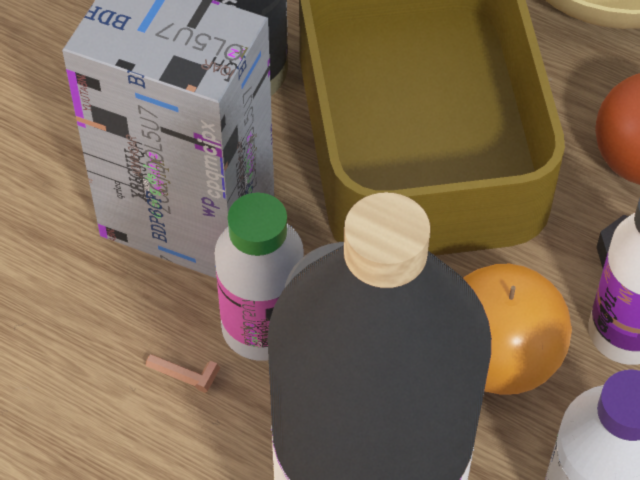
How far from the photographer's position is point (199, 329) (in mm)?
900

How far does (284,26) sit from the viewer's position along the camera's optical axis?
3.139ft

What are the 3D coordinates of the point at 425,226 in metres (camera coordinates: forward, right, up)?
(0.565, 0.037, 0.005)

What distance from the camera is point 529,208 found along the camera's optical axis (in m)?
0.901

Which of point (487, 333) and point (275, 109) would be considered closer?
point (487, 333)

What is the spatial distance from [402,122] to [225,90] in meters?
0.219

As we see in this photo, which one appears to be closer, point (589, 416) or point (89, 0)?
point (589, 416)

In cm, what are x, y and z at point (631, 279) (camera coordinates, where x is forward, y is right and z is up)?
(82.2, 15.9, -2.0)

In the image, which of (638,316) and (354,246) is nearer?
(354,246)

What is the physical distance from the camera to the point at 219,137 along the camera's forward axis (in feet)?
2.619

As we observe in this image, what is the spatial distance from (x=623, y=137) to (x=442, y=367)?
0.353 meters

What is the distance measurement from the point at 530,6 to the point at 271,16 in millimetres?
192

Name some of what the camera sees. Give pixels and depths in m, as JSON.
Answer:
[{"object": "box", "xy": [171, 120], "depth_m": 0.803}, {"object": "bin", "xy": [433, 114], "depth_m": 0.979}]

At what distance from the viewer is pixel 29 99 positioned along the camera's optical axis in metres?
0.988

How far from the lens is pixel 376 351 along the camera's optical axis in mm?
587

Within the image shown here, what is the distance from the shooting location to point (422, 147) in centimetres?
96.5

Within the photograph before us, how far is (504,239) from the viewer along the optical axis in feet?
3.028

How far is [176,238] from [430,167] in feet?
0.535
